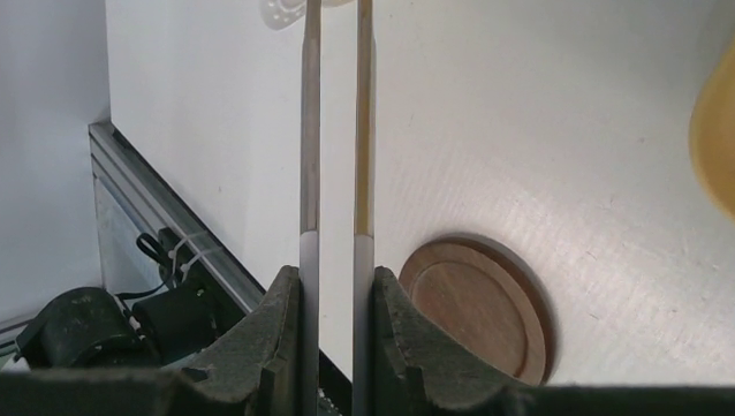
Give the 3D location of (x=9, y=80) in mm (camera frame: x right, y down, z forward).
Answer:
(-388, -139, 520)

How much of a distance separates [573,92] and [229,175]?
10.74 inches

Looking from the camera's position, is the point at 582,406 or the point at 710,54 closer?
the point at 582,406

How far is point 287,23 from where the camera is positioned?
0.266 m

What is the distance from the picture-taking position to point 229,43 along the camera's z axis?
343 millimetres

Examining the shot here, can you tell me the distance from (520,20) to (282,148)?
0.588ft

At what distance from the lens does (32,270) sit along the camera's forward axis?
0.656 metres

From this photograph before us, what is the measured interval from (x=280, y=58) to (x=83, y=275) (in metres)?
0.587

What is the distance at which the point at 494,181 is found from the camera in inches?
8.78

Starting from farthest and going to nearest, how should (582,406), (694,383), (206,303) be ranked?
(206,303) > (694,383) > (582,406)

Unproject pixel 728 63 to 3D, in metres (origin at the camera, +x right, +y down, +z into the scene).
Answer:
(0.105, -0.042, 0.149)

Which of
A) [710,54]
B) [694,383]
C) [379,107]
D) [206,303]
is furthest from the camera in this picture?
[206,303]

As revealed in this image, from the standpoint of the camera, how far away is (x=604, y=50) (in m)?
0.179

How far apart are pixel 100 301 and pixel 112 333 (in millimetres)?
38

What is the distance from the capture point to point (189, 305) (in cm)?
42.7

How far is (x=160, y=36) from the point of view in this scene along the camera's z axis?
416 millimetres

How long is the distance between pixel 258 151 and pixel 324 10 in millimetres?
118

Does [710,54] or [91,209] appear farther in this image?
[91,209]

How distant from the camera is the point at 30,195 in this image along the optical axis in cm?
60.1

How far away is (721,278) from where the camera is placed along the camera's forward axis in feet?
0.559

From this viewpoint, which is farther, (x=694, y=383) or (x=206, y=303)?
(x=206, y=303)

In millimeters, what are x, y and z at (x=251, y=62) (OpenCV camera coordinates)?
(-78, -97, 331)

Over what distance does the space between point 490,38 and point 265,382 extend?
0.180 meters
